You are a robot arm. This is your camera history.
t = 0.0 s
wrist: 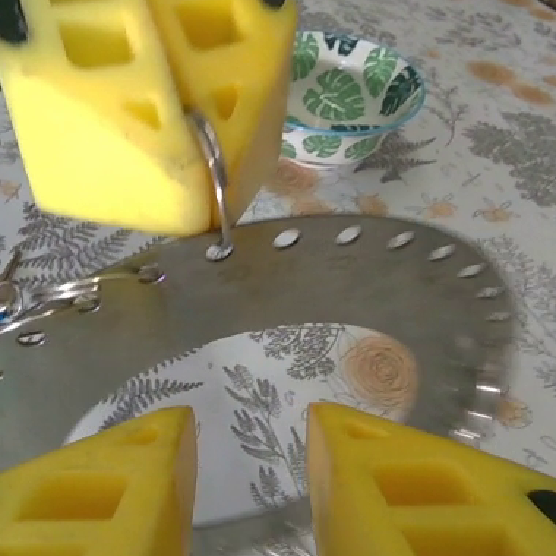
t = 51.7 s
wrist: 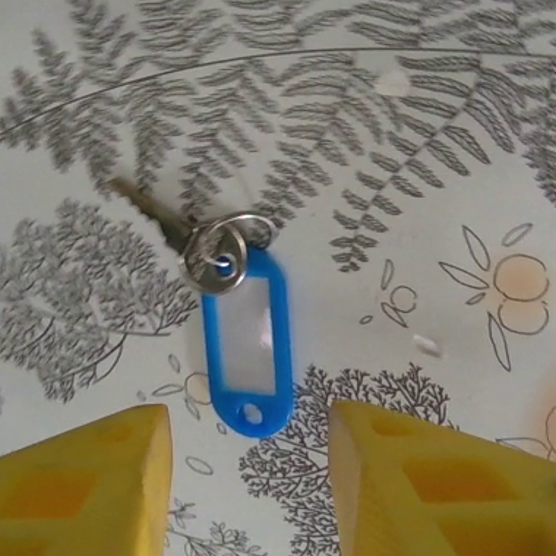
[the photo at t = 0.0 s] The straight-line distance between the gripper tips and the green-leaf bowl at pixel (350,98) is 34.2 cm.
